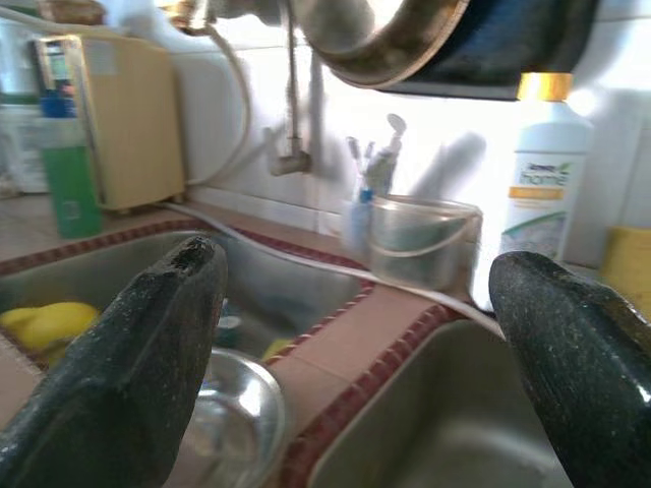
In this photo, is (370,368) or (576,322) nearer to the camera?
(576,322)

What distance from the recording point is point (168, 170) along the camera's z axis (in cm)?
75.8

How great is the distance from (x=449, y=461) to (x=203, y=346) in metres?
0.427

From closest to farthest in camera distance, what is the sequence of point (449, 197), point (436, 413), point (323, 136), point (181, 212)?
point (436, 413) → point (449, 197) → point (323, 136) → point (181, 212)

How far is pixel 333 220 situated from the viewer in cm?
63.6

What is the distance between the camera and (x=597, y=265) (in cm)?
43.0

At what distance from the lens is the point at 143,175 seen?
0.714 m

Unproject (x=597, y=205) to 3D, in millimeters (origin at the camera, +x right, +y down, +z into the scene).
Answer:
(280, -33, 421)

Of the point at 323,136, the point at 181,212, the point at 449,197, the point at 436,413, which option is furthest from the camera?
the point at 181,212

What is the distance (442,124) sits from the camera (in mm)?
498

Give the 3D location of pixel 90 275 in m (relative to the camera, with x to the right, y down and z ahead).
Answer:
(-0.348, 0.054, 0.601)

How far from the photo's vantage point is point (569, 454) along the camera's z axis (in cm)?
7.0

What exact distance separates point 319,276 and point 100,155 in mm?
403

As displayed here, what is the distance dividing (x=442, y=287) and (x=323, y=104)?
12.36 inches

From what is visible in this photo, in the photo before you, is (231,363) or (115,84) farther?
(115,84)

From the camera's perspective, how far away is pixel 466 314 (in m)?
0.417

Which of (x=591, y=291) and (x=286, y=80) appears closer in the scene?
(x=591, y=291)

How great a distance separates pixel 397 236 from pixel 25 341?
0.445 metres

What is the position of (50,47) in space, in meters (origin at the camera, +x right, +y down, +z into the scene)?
(-0.438, -0.303, 0.648)

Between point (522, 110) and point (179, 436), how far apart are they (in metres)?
0.387

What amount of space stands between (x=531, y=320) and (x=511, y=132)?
327 millimetres

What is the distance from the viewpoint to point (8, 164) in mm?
864

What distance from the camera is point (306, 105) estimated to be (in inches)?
23.86
